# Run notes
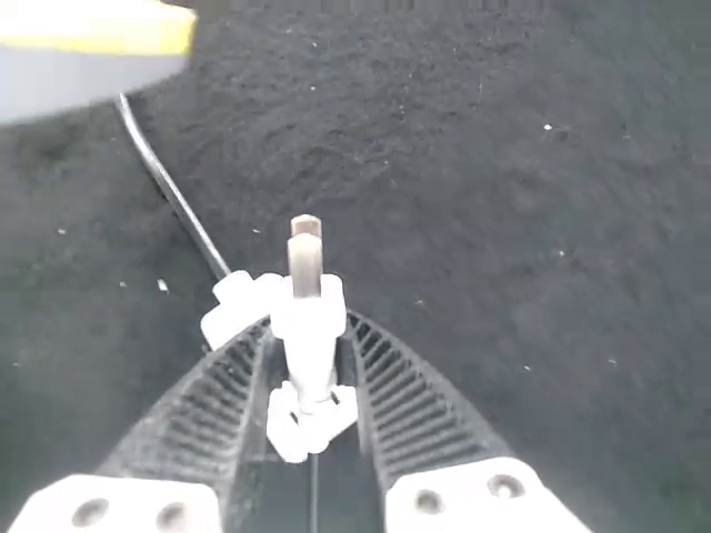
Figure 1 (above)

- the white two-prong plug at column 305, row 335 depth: 11.4 cm
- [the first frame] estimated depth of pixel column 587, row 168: 17.2 cm
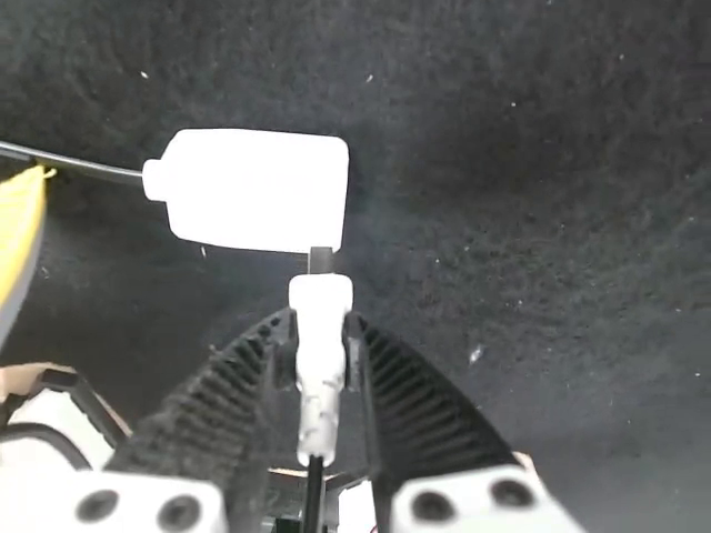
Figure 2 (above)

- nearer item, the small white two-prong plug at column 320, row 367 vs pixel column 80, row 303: The small white two-prong plug at column 320, row 367
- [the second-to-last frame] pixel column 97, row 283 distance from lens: 16.1 cm
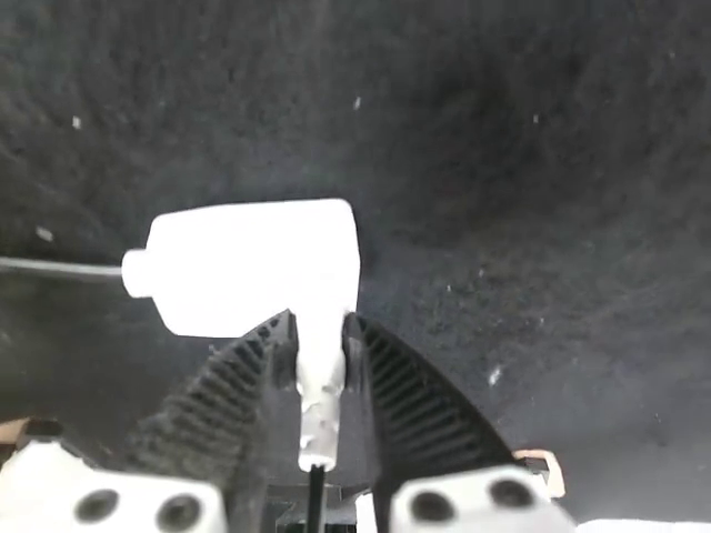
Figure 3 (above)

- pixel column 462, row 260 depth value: 14.1 cm
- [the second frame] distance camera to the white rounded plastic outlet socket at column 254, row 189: 13.4 cm
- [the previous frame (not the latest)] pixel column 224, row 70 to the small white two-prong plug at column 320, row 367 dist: 7.9 cm
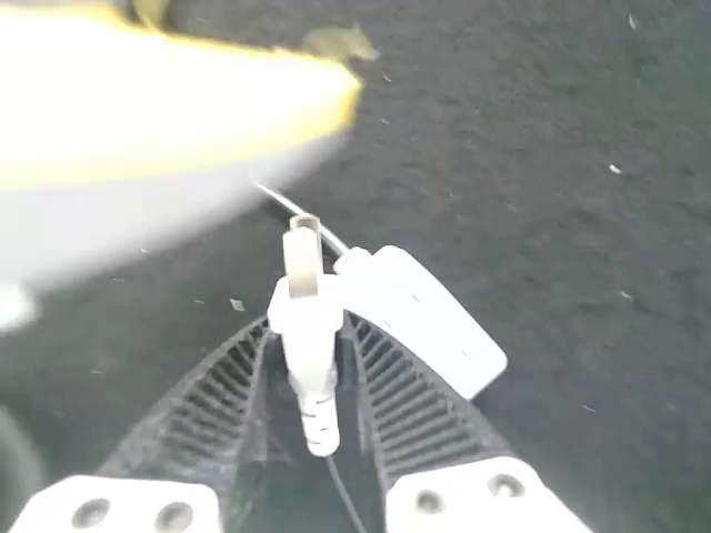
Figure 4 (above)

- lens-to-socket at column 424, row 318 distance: 14.7 cm
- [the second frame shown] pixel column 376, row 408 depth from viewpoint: 9.7 cm
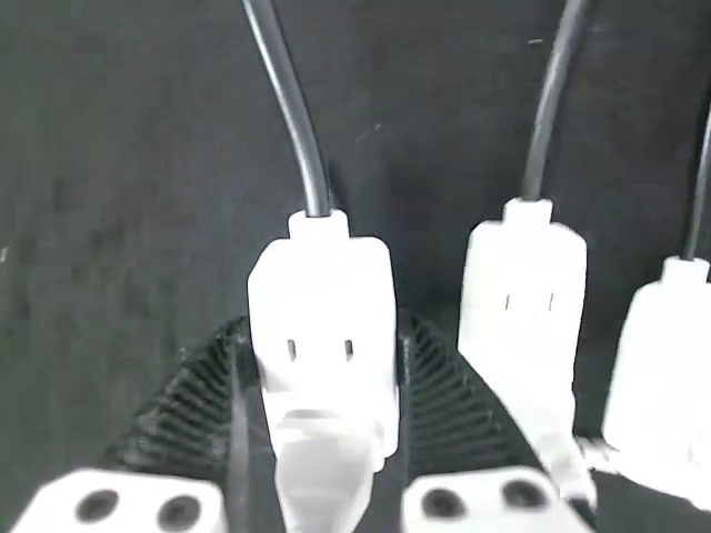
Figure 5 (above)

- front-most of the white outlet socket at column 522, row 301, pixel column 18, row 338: The white outlet socket at column 522, row 301
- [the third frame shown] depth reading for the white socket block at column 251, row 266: 12.3 cm
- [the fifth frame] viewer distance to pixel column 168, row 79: 13.7 cm
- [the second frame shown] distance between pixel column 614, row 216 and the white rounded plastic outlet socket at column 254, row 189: 11.1 cm
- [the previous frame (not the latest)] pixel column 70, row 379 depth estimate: 16.1 cm
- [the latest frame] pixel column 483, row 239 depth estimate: 12.8 cm
